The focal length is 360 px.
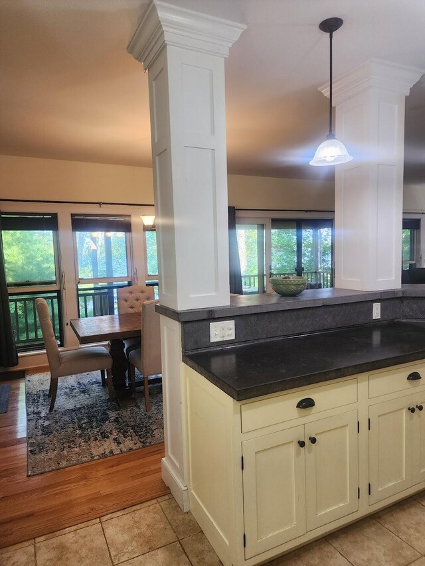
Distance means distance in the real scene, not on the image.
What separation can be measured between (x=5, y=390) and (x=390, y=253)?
402 centimetres

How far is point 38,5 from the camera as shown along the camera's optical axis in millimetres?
1753

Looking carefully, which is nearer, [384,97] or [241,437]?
[241,437]

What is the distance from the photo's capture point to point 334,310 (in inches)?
92.2

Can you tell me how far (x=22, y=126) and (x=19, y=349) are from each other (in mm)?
2746

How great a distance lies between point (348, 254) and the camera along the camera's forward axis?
104 inches

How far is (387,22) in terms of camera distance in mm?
1925

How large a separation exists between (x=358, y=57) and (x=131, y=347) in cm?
308

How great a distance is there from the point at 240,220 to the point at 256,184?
2.14 ft

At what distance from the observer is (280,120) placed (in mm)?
3434

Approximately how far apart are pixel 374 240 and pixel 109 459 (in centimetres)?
239

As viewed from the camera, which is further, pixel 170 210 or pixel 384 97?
pixel 384 97

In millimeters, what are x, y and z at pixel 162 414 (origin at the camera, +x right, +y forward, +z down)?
(-451, 3283, 1183)

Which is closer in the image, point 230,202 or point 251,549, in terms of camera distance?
point 251,549

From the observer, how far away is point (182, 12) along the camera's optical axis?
176cm

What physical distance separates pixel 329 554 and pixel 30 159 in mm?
4817

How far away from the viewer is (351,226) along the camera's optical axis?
261 centimetres

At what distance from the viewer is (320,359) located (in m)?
1.75

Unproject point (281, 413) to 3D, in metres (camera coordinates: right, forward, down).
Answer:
(0.29, 1.54, 0.55)

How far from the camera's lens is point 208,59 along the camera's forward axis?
190 cm

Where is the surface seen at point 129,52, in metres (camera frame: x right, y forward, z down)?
(-0.48, 2.12, -1.35)

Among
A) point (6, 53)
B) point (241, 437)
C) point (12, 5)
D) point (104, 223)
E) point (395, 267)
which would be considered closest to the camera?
point (241, 437)

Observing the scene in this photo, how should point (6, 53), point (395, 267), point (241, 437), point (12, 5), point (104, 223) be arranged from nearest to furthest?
point (241, 437) < point (12, 5) < point (6, 53) < point (395, 267) < point (104, 223)
